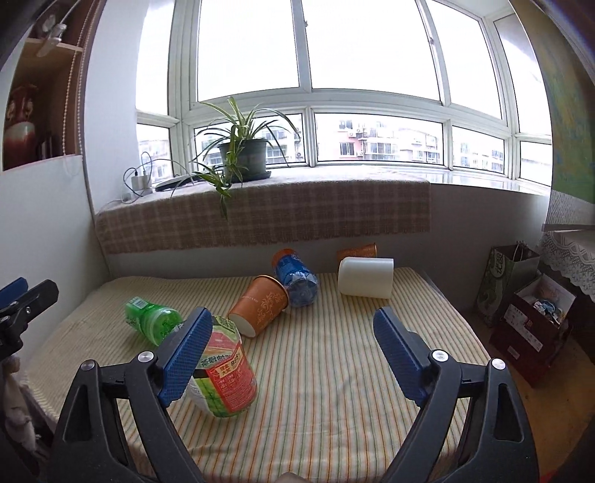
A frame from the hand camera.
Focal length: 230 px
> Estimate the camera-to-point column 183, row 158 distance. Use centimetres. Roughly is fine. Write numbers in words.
One hundred eleven centimetres
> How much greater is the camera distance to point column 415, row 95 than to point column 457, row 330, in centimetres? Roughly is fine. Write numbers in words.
Seventy-five centimetres
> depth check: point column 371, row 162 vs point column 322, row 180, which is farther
Point column 371, row 162
